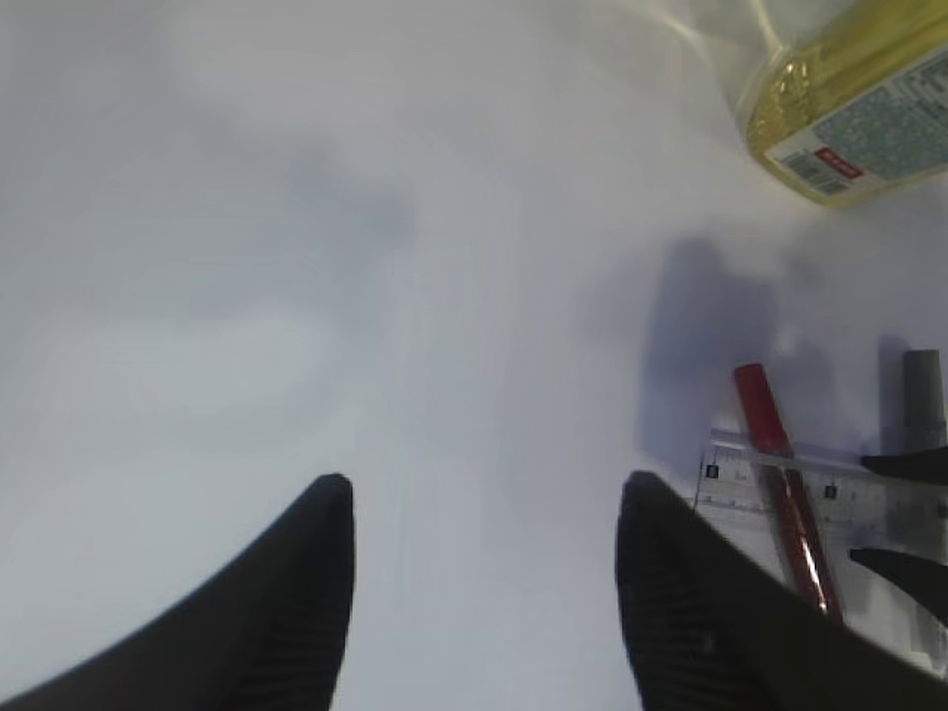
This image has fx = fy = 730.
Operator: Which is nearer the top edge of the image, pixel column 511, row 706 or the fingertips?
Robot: the fingertips
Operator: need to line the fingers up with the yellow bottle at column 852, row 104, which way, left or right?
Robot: right
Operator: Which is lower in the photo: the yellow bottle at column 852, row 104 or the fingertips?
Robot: the fingertips
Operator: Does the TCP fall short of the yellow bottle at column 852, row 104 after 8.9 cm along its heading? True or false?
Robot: true
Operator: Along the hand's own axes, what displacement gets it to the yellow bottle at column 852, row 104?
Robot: right by 12.2 cm, up by 5.5 cm, forward by 15.4 cm
